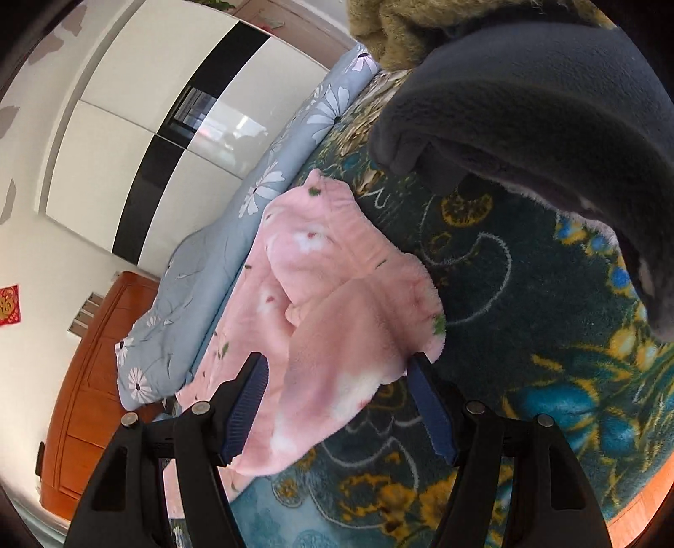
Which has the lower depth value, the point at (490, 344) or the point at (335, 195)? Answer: The point at (490, 344).
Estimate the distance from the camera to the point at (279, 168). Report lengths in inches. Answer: 22.4 inches.
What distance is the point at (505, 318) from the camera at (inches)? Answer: 4.5 inches.
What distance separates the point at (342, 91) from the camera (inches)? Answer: 19.4 inches.
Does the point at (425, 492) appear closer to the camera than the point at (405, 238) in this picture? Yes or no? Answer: Yes.
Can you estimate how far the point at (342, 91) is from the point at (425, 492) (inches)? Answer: 27.9 inches.
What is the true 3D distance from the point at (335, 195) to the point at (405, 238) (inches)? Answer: 4.0 inches.
